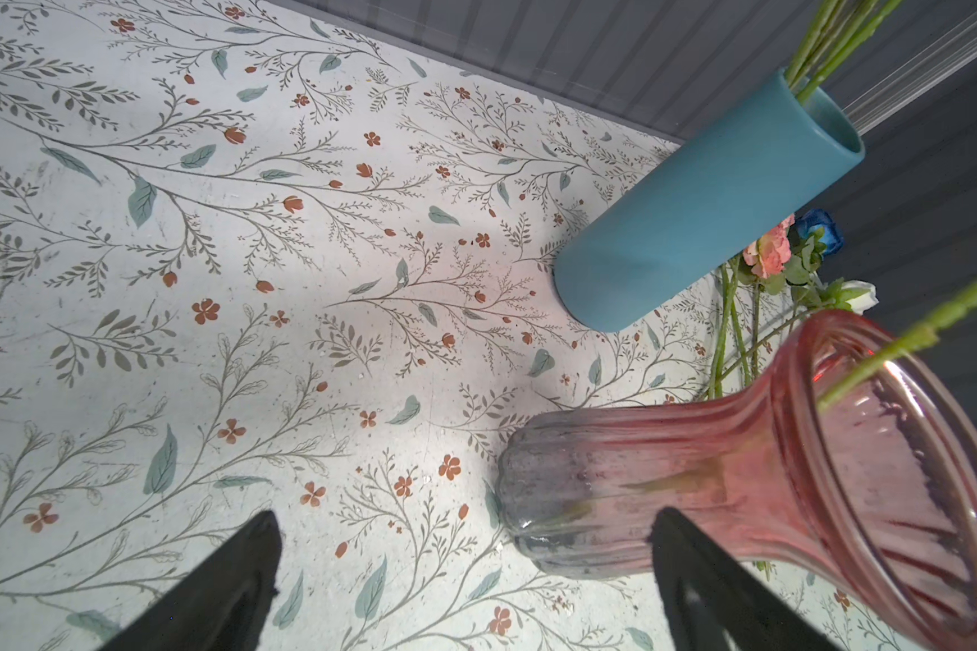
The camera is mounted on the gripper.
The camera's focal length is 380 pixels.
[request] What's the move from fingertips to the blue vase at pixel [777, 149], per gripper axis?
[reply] To get to the blue vase at pixel [777, 149]: 18.0 centimetres to the right, 6.9 centimetres up and 17.2 centimetres forward.
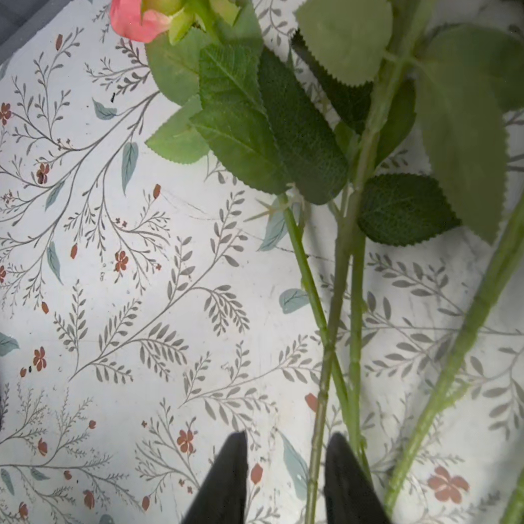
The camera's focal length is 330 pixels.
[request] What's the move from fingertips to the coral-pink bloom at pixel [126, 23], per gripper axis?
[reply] To get to the coral-pink bloom at pixel [126, 23]: 9.3 centimetres to the left, 11.6 centimetres up and 16.0 centimetres forward.
